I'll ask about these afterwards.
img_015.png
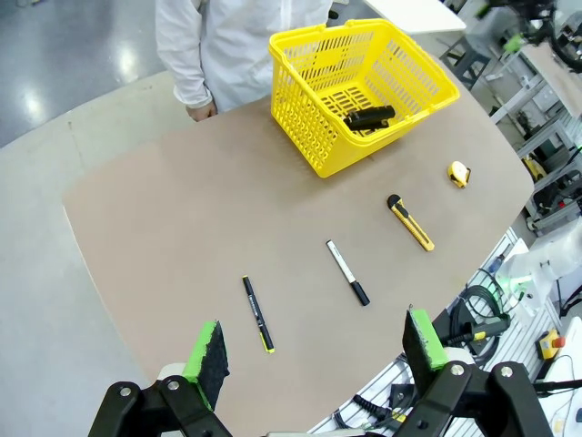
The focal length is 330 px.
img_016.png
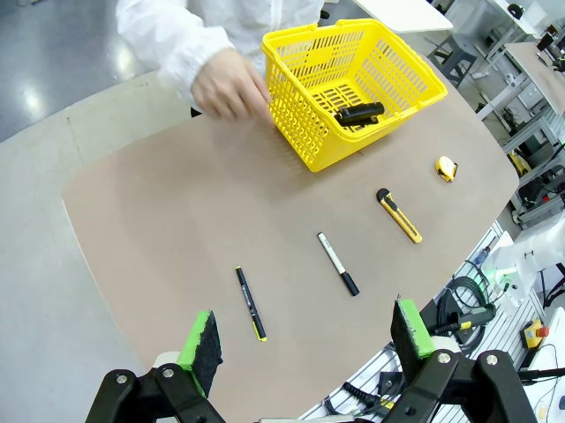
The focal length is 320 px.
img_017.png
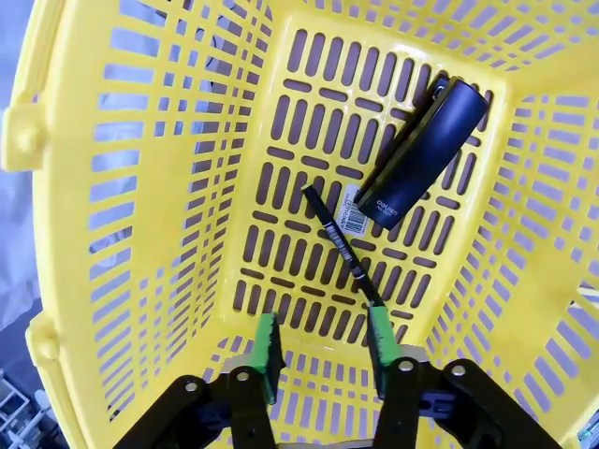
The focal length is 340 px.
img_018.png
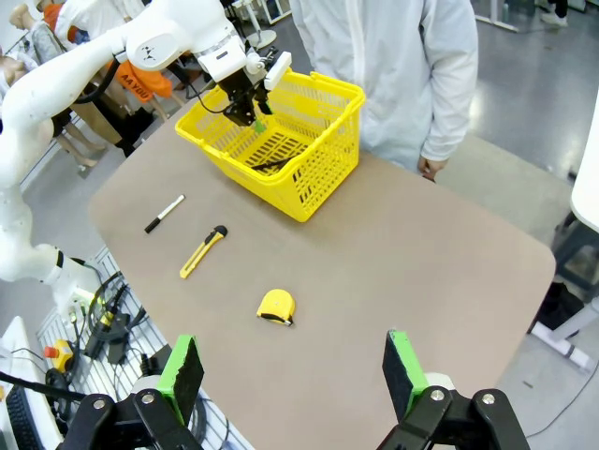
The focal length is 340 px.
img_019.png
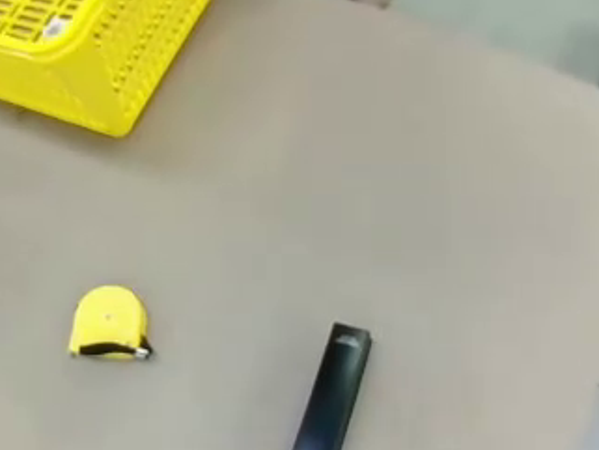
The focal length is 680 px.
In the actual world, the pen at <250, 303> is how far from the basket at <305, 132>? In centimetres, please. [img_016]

31.7 centimetres.

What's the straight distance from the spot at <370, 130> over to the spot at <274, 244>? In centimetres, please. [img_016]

26.0 centimetres.

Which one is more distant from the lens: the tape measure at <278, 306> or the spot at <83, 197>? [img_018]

The spot at <83, 197>.

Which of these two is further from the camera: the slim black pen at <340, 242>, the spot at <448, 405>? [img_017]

The slim black pen at <340, 242>.

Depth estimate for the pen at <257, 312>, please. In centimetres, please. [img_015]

52.2 centimetres.

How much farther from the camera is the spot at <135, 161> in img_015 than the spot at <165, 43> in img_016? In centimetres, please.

14.9 centimetres.

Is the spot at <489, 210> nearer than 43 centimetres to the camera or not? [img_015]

No.

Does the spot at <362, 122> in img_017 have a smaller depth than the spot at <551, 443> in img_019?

Yes.

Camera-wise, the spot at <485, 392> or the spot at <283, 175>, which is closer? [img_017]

The spot at <485, 392>.

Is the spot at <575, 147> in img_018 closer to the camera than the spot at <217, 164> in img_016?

No.

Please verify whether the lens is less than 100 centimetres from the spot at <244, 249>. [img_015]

Yes.

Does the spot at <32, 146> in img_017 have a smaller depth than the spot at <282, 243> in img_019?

Yes.

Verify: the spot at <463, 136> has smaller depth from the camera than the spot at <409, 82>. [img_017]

Yes.

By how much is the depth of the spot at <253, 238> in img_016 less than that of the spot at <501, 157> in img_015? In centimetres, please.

30.1 centimetres.

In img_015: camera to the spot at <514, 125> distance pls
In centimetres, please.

257.7 centimetres.

